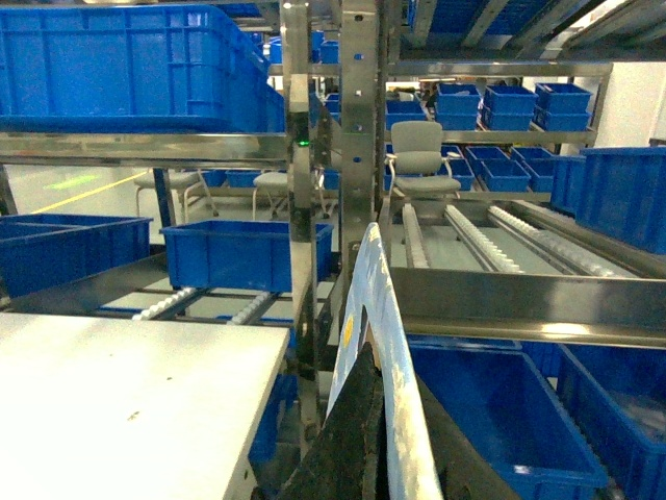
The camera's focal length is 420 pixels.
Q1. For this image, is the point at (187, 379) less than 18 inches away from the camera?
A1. No

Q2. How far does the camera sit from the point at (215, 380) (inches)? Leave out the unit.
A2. 23.8

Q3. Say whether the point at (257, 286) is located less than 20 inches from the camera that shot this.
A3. No

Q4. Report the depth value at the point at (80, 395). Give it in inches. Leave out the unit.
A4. 22.6

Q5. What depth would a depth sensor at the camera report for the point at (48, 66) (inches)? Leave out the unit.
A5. 23.9

